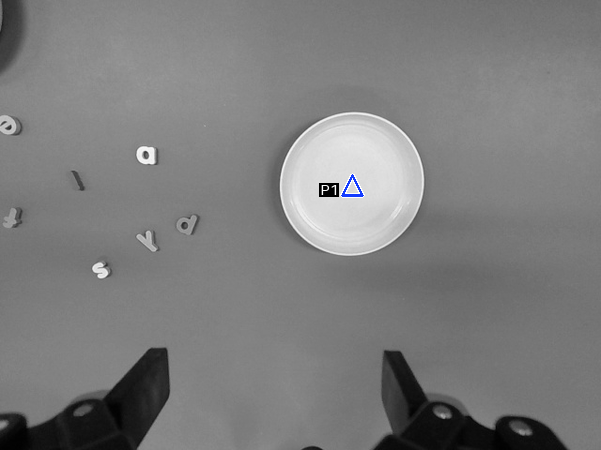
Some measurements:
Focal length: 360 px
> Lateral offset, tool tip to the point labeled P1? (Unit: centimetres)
8.5 to the right
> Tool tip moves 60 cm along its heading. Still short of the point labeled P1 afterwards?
No.
